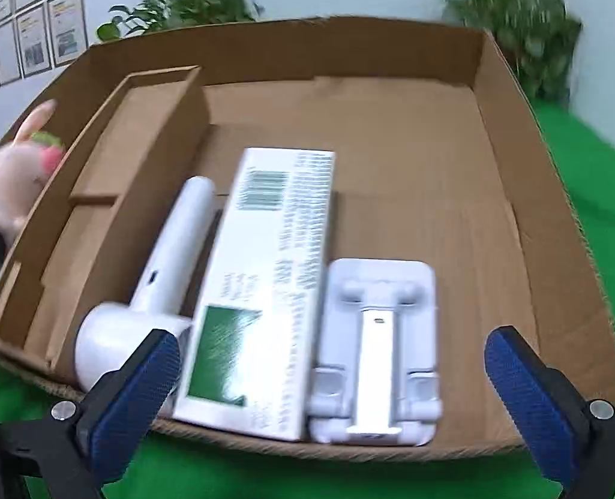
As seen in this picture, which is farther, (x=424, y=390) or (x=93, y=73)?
(x=93, y=73)

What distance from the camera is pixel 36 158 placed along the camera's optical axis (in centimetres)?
23.8

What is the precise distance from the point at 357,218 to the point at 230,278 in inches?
4.13

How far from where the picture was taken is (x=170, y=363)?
98 millimetres

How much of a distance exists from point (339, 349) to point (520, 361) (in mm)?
104

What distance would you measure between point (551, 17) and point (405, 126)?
80.7 centimetres

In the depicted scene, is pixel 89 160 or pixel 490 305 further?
pixel 89 160

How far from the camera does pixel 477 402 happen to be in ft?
0.562

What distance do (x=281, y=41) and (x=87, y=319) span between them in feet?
1.034

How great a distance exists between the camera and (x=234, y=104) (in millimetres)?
354

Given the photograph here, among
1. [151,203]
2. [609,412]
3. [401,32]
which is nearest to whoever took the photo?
[609,412]

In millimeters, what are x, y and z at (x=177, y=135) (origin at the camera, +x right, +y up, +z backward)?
(-106, 90, -272)

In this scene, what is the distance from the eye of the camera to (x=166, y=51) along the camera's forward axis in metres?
0.352

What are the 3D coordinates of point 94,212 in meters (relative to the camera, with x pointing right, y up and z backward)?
(-0.161, 0.025, -0.242)

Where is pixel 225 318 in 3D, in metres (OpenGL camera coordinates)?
(-0.040, -0.034, -0.175)

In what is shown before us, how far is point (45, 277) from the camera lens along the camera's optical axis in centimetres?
21.5

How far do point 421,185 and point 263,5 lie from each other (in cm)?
105.8

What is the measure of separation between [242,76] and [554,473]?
42.0 centimetres

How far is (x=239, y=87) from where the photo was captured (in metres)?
0.374

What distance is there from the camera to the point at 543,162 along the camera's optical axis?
0.196 m

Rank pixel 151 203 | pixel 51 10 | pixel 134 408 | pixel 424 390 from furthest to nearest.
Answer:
pixel 51 10 → pixel 151 203 → pixel 424 390 → pixel 134 408

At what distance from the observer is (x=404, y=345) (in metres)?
0.177
